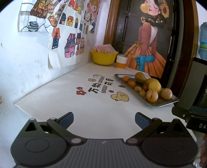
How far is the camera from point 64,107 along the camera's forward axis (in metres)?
0.21

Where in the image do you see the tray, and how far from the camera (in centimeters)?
(163, 104), 26.8 centimeters

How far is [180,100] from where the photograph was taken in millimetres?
778

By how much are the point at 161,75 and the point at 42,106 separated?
128.9 centimetres

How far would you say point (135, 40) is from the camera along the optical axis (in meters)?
0.92

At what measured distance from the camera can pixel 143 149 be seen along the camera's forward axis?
0.154 ft

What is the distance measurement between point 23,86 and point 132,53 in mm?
1033

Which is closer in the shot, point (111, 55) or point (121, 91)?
point (121, 91)

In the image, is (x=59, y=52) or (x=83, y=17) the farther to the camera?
(x=83, y=17)

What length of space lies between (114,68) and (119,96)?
382 millimetres

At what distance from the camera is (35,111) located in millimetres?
168

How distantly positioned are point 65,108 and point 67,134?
0.513ft

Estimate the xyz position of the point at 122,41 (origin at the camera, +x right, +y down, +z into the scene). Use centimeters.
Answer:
(19.6, -51.3, 93.5)

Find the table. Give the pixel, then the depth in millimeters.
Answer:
(90, 110), 222 millimeters

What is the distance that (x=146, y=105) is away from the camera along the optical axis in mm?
282

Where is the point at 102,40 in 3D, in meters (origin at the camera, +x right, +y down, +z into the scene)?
(-0.018, -0.425, 0.761)

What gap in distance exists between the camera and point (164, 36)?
867 mm

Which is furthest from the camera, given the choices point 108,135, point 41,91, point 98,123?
point 41,91

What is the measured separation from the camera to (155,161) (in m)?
0.04
